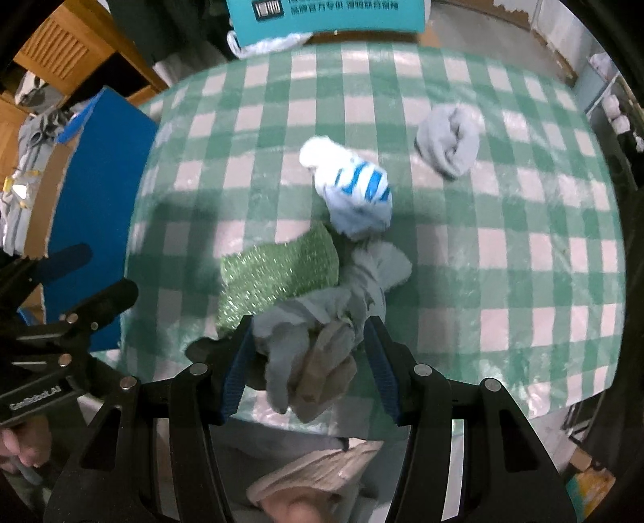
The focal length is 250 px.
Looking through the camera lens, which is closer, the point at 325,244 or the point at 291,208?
the point at 325,244

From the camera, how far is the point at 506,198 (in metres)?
0.173

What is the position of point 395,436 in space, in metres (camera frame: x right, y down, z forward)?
(0.062, 0.129, 0.141)

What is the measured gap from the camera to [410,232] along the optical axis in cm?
19.1

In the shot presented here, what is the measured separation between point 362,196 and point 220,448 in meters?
0.399

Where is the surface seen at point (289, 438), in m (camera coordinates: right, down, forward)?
(-0.029, 0.230, 0.260)

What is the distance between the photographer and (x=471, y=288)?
6.70 inches

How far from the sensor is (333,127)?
0.218 metres

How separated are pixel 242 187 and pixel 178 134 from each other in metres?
0.126

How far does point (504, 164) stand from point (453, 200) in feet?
0.262

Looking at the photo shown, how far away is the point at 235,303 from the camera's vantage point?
0.555 ft

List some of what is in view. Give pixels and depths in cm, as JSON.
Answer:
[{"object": "sparkly green cloth", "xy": [278, 270], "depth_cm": 16.7}, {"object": "rolled grey sock", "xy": [449, 141], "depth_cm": 16.0}]

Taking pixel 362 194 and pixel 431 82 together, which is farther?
pixel 431 82

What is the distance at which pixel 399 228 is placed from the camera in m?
0.194

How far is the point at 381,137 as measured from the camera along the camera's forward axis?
0.207 m

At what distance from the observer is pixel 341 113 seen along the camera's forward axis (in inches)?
8.54

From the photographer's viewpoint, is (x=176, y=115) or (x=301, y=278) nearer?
(x=301, y=278)

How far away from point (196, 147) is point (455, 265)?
0.934 feet
